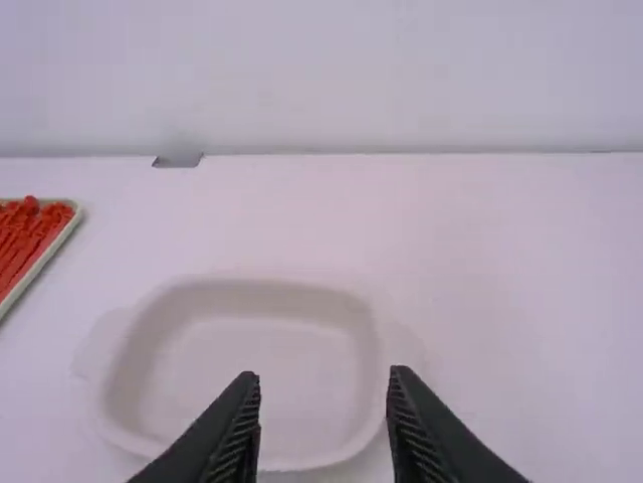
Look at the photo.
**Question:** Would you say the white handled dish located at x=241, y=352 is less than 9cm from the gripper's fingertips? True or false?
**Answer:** false

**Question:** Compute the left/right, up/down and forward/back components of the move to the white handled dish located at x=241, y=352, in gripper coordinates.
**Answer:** left by 6.6cm; down by 14.0cm; forward by 17.5cm

